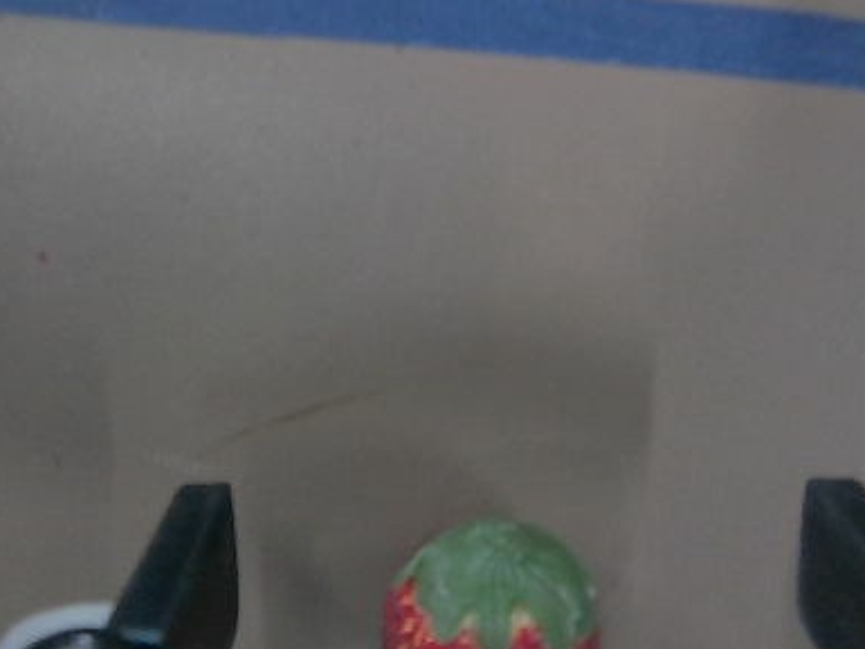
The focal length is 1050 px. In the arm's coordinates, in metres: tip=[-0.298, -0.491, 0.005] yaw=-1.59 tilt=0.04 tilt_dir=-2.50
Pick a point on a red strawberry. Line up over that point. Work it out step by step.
Red strawberry: at (490, 623)
Where the gripper would land: (516, 521)
Error right in the image ≈ -0.005 m
Error up in the image ≈ -0.007 m
Image right, in the arm's axes = (cos(yaw), sin(yaw)) = (cos(-1.59), sin(-1.59)) = (-0.019, -1.000)
Image up, in the arm's axes = (-sin(yaw), cos(yaw)) = (1.000, -0.019)
Move = error right * image right + error up * image up = -0.005 * (-0.019, -1.000) + (-0.007) * (1.000, -0.019) = (-0.007, 0.005) m
Goal = tip + move = (-0.298, -0.491) + (-0.007, 0.005) = (-0.305, -0.486) m
Distance to move = sqrt((-0.007)^2 + 0.005^2) = 0.009 m
Lined up already (within 0.02 m)? 0.009 < 0.02, so yes
